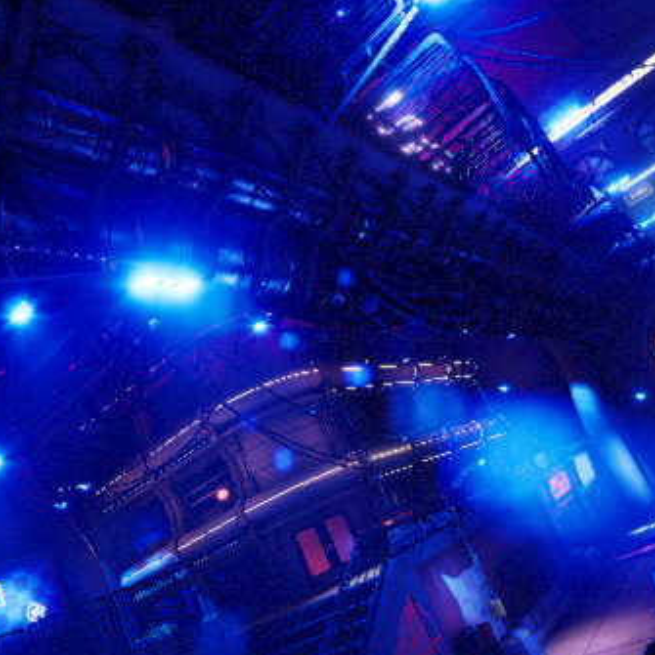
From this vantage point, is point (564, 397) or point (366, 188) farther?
point (564, 397)

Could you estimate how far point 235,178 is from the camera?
10.1 meters

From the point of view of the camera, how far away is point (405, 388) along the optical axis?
3684 centimetres

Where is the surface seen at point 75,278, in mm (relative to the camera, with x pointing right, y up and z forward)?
(-2085, 391, 5159)

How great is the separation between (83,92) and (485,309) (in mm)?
15285

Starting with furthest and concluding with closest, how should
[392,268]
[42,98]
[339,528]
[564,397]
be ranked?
1. [564,397]
2. [339,528]
3. [392,268]
4. [42,98]

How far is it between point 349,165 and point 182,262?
3.98 m

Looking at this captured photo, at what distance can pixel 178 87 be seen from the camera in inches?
352

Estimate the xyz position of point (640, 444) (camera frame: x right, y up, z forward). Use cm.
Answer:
(2044, -778, 4092)

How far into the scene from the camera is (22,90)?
723 cm

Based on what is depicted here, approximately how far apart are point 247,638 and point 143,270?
701 inches

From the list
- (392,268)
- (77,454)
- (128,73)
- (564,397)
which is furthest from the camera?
(564,397)

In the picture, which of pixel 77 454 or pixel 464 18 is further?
pixel 77 454

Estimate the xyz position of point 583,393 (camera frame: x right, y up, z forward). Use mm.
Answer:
(15776, -4200, 38672)

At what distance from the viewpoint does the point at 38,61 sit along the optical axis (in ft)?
22.8

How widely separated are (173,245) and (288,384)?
747 inches

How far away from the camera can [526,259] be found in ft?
71.9

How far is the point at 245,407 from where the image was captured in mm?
27822

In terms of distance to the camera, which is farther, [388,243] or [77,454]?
[77,454]

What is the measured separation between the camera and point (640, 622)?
714 inches

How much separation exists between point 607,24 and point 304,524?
48.9 metres

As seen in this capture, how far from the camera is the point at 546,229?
22.8m

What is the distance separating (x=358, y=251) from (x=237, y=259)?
4706mm
